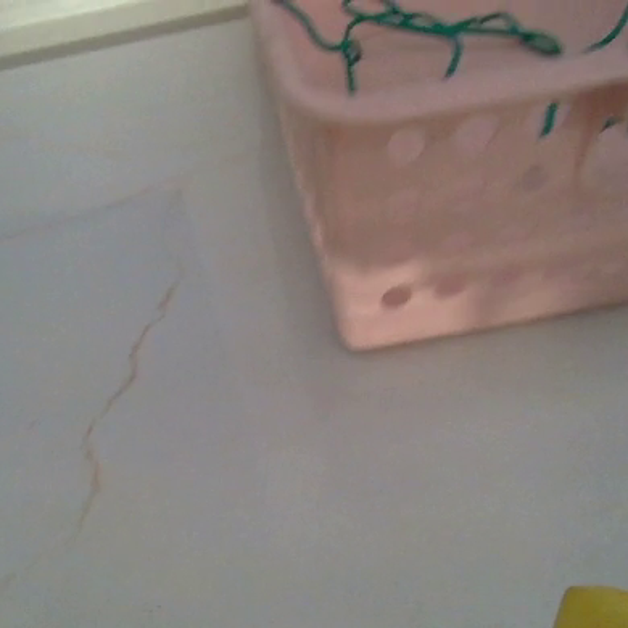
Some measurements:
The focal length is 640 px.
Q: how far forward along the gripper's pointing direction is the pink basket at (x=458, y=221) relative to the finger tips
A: 8.2cm
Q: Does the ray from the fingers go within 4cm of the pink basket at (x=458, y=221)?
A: Nope
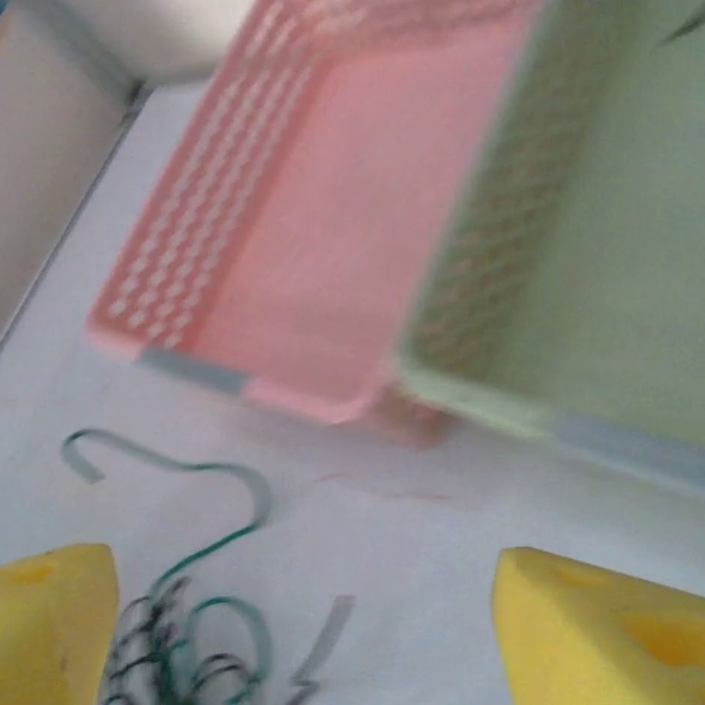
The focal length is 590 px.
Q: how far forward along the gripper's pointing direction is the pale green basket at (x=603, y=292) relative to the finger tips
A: 18.6cm
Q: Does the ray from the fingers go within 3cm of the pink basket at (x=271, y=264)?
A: Nope
